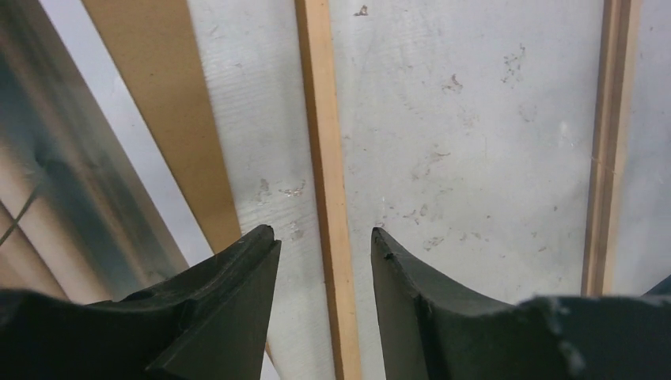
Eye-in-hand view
which is nearer, point (x=233, y=51) or point (x=451, y=117) Answer: point (x=233, y=51)
How far off is point (x=432, y=191) from whoever took this picture (m)? A rough figure will do. Just the number. Answer: 0.29
I need the depth offset of point (x=622, y=113) relative to point (x=447, y=53), please. Give it in m. A rough figure will do. Just the number. Answer: 0.09
Work out how far point (x=96, y=188) is from the camera's viewpoint. Give it in m. A rough figure will do. Just the number. Answer: 0.19
Quick one: depth of point (x=169, y=328) (m)? A rough figure will do. Just the number. Answer: 0.06
Q: distance between point (x=447, y=53) and point (x=432, y=191) (m)? A rough figure will do. Just the number. Answer: 0.11
